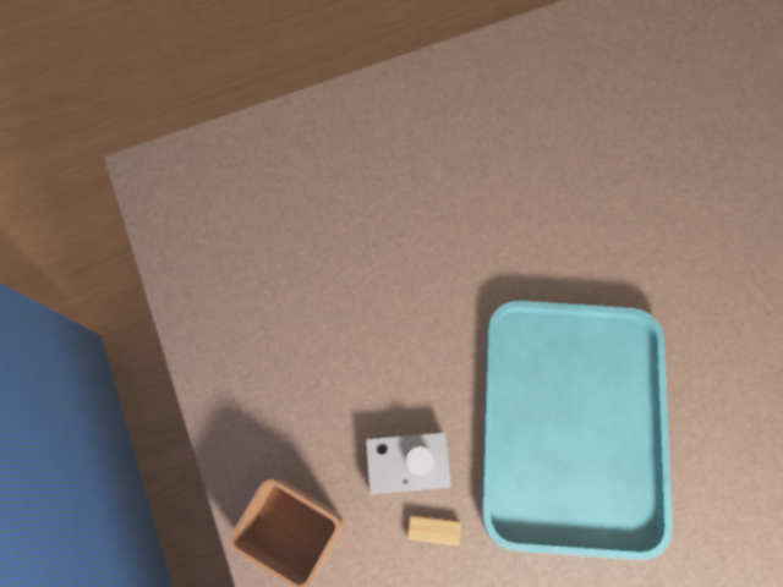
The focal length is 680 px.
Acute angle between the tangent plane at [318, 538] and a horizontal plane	0 deg
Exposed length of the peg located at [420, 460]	1.4 cm
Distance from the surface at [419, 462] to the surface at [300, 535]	15.7 cm
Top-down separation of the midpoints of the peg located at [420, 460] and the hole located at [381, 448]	4.4 cm
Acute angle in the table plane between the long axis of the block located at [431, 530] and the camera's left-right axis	7 deg
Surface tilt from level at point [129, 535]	90 deg
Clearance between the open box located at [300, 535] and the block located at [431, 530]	7.3 cm
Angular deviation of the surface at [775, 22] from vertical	90 deg
